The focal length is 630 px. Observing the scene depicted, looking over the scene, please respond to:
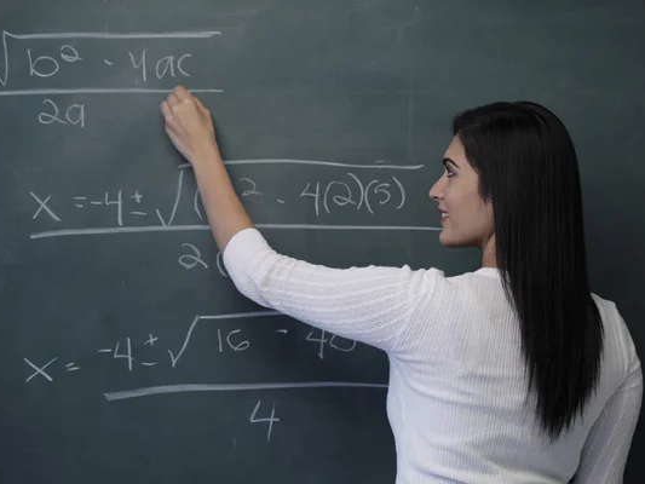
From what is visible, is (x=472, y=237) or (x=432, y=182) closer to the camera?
(x=472, y=237)

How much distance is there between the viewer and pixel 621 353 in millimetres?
1129

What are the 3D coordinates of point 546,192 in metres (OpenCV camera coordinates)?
(0.36, -0.08, 1.02)

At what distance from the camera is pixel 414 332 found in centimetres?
99

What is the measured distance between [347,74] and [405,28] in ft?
0.56

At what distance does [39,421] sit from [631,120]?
152cm

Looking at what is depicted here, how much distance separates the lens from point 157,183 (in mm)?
1361

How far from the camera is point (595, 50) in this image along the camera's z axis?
1.49m

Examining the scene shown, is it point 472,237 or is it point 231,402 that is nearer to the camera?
point 472,237

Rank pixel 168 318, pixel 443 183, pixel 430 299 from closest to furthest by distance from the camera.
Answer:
pixel 430 299
pixel 443 183
pixel 168 318

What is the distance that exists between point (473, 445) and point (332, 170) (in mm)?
677

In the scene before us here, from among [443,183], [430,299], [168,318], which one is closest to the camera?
[430,299]

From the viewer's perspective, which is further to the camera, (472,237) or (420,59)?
(420,59)

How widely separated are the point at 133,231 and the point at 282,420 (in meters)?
0.54

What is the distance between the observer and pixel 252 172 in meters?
1.40

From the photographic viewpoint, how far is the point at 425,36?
1.44m

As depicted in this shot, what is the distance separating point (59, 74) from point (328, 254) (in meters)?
0.70

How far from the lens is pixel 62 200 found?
1337 mm

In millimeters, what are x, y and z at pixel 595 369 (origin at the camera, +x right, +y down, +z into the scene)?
(470, 220, 1090)

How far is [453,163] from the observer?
1.12 meters

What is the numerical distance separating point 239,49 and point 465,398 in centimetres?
87

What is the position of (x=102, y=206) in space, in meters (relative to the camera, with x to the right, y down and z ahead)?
(-0.48, -0.08, 1.35)

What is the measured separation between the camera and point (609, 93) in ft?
4.92
